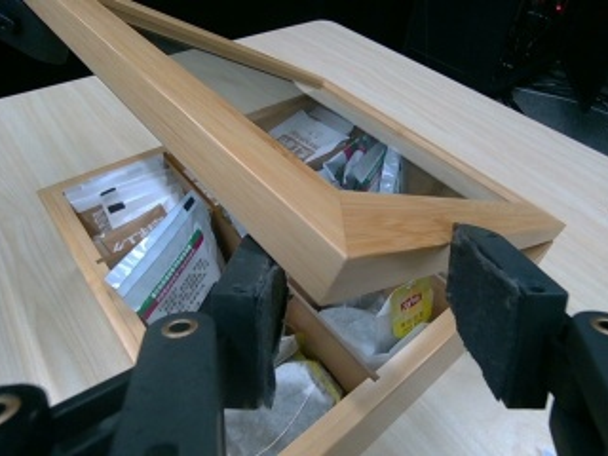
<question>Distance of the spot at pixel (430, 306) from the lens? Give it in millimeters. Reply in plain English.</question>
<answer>The z-distance from the camera to the spot at pixel (430, 306) is 228mm.</answer>
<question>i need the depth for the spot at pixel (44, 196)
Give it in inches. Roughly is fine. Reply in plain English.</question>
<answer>From the lens, the spot at pixel (44, 196) is about 10in away.</answer>
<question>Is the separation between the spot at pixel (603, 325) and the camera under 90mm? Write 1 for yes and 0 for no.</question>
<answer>1</answer>
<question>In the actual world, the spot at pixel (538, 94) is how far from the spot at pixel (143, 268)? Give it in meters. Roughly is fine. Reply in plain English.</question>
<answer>The vector from the spot at pixel (538, 94) to the spot at pixel (143, 268) has a length of 2.11m.</answer>
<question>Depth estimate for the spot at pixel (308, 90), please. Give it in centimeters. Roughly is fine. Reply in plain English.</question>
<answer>The range from the camera to the spot at pixel (308, 90) is 37cm.</answer>
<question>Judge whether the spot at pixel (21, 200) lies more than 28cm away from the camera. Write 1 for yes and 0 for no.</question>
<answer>1</answer>
